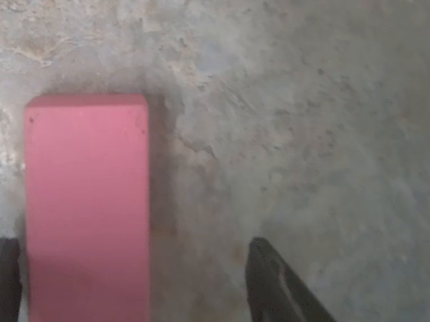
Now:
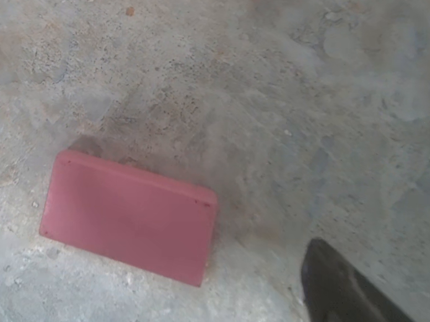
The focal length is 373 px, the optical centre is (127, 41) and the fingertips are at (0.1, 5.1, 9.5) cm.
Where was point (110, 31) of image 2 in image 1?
out of view
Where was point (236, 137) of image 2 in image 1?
[347, 221]
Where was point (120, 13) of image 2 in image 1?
out of view
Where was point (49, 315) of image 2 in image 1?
out of view
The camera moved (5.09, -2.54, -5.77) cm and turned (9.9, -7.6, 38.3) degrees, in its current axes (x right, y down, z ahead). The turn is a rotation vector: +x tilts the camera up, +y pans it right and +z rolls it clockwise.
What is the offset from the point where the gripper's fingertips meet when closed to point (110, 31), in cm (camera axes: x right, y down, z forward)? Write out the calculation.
Same point in image 1: out of view, so can't triangulate
Depth by eye ≈ 15.4 cm
Right of the camera = (x − centre x) × depth / focal length = (110 − 127) × 15.4 / 373 = -0.7 cm
Down from the camera = (y − centre y) × depth / focal length = (31 − 41) × 15.4 / 373 = -0.4 cm
From the fingertips = (right, down, depth) − fingertips = (-0.7, -0.4, 15.4) − (0.1, 5.1, 9.5) = (-0.8, -5.5, 5.9) cm
Would closing now pinch that exact spot? no
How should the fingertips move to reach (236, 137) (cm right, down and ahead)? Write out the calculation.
Same point in image 1: (347, 221)
Lens distortion: small
Corrected for the turn = (347, 221) rotated by (-9.9, 7.6, -38.3) degrees = (538, 94)
Parallax in x = 538 − 236 = 302 px
Pixels from centre = 538 − 127 = 411 px
Depth = (focal length × move right − pixels from centre × move ahead) / parallax = (373 × 5.09 − 411 × (-5.77)) / 302 = (1898.57 − (-2371.47)) / 302 = 4270.04 / 302 = 14.1 cm
Right of the camera ≈ 4.1 cm
Down from the camera ≈ 3.4 cm
From the fingertips = (right, down, depth) − fingertips = (4.1, 3.4, 14.1) − (0.1, 5.1, 9.5) = (4.0, -1.7, 4.6) cm
Would closing now pinch that exact spot? no
